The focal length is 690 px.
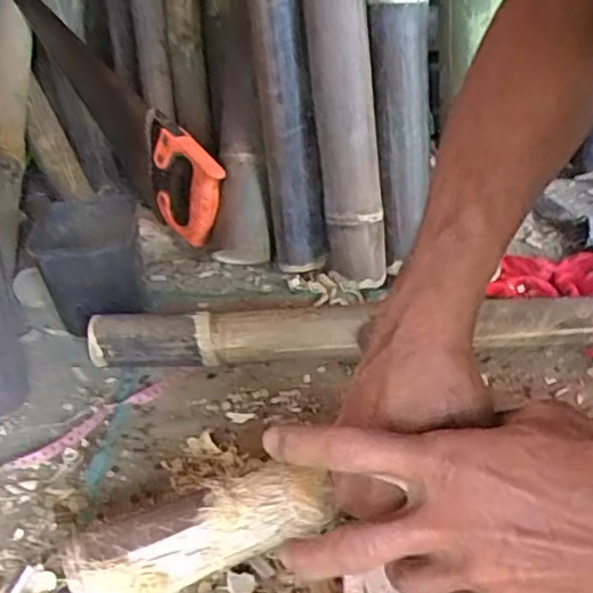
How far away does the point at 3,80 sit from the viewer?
3.005ft

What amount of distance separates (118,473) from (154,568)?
141 millimetres

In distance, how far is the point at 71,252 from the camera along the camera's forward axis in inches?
27.65

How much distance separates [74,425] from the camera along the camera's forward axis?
0.67 meters

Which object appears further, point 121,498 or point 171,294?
point 171,294

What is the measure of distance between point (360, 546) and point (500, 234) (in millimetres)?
165

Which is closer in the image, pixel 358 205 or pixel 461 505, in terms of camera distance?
pixel 461 505

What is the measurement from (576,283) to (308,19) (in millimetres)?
422

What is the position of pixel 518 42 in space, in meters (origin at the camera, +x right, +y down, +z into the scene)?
(0.103, -0.117, 0.326)

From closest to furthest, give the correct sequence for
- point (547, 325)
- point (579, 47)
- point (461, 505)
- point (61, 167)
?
point (461, 505)
point (579, 47)
point (547, 325)
point (61, 167)

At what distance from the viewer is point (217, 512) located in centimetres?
49.0

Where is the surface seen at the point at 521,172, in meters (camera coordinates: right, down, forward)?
(0.111, -0.061, 0.343)

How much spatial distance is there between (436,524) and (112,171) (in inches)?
31.68

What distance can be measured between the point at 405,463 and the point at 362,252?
51.3 centimetres

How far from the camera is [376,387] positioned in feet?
1.12

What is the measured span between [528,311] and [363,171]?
9.43 inches

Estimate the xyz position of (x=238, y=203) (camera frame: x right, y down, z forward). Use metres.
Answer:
(-0.070, -0.113, 0.837)

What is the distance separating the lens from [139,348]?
69.1 centimetres

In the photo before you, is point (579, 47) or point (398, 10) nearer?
point (579, 47)

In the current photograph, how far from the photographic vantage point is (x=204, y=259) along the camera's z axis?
0.88 metres

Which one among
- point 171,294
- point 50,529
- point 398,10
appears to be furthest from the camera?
point 171,294

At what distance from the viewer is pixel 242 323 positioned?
2.284ft

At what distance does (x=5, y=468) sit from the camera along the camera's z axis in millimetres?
619
